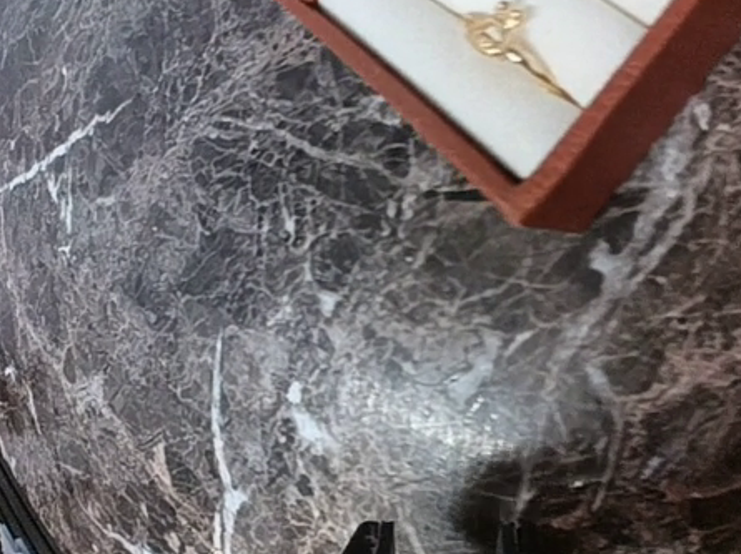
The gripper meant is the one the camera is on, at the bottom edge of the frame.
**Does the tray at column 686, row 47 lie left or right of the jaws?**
Right

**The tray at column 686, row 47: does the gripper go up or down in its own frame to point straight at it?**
Up

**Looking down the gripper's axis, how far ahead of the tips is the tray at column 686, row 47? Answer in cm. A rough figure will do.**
Roughly 1 cm

